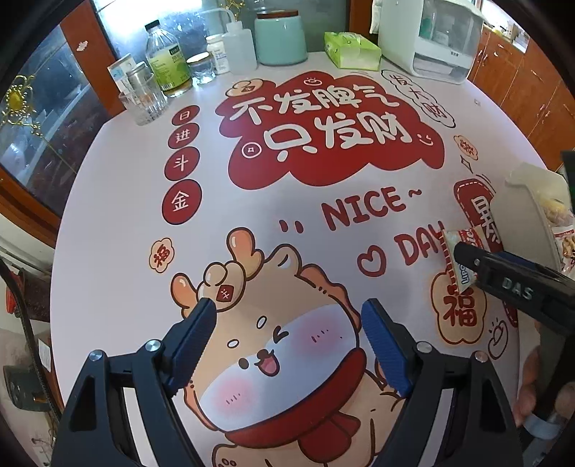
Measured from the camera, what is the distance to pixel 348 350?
16.3cm

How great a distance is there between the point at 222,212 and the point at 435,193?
246mm

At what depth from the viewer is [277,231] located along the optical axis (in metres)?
0.210

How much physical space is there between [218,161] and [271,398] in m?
0.263

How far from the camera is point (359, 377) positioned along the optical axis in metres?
0.153

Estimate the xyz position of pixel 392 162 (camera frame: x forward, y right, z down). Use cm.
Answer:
(23.5, 13.0, -9.9)

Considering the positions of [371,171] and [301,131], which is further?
[301,131]

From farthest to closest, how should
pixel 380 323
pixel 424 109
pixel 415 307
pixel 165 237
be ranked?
1. pixel 424 109
2. pixel 165 237
3. pixel 415 307
4. pixel 380 323

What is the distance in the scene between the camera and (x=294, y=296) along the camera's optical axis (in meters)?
0.185

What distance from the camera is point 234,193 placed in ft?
0.759

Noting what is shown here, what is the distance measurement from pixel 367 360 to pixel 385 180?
0.617 feet

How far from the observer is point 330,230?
0.207 metres

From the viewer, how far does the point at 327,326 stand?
17.3 cm

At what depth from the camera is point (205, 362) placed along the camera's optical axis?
0.547 feet

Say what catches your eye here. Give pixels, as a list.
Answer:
- white countertop appliance (427,39)
- brown lid (278,14)
- green tissue pack (350,50)

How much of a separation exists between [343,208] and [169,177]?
221mm

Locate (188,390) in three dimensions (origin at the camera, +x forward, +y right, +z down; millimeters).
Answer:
(156, -90, 135)

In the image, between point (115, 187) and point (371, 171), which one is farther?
point (115, 187)
